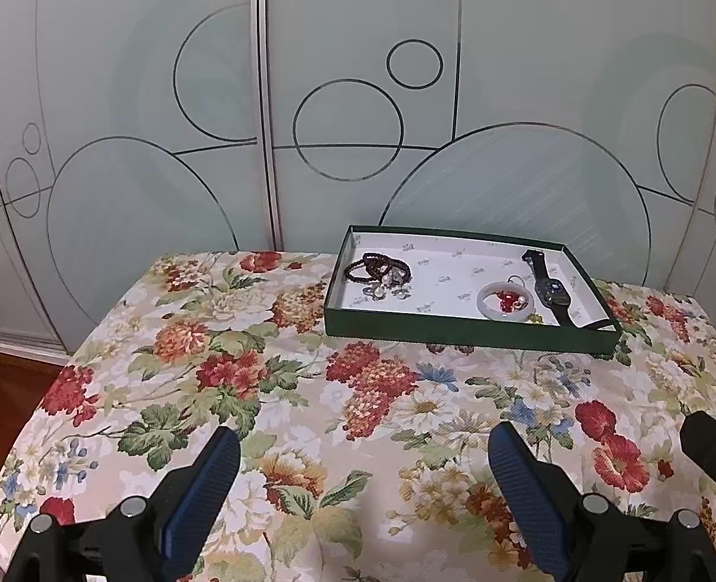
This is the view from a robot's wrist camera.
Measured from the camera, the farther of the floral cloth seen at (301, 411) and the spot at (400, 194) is the spot at (400, 194).
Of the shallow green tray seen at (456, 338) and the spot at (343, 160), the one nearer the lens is the shallow green tray seen at (456, 338).
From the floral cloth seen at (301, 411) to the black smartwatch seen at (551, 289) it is 0.328 m.
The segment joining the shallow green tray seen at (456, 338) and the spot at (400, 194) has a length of 0.242 m.
